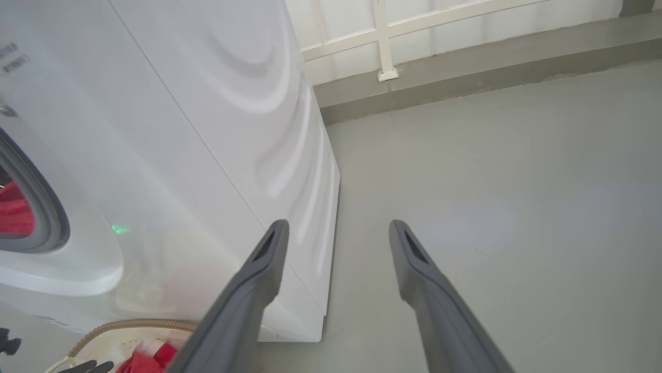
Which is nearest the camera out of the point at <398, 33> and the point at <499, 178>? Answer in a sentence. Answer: Of the point at <398, 33> and the point at <499, 178>, the lower depth value goes to the point at <499, 178>.
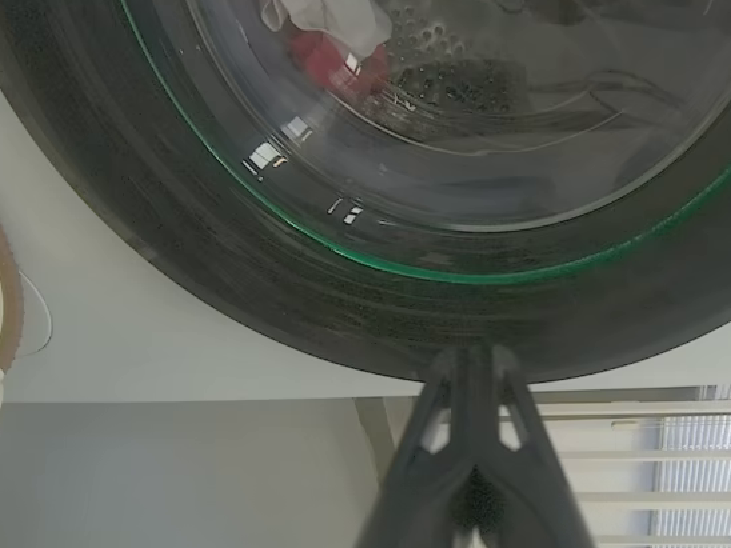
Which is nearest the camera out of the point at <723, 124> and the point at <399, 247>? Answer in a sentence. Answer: Of the point at <723, 124> and the point at <399, 247>, the lower depth value goes to the point at <723, 124>.
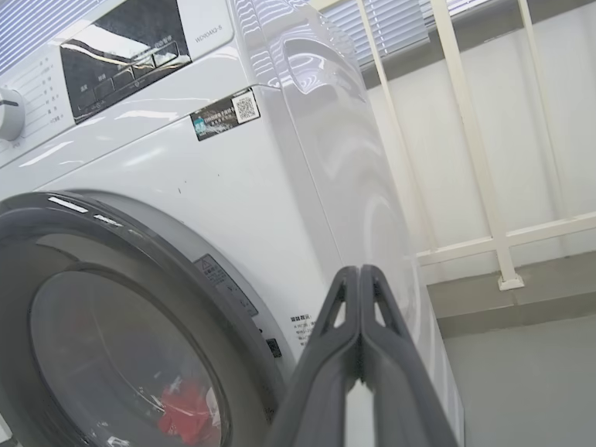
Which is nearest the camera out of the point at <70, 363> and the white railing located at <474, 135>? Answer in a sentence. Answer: Of the point at <70, 363> and the white railing located at <474, 135>, the lower depth value goes to the point at <70, 363>.
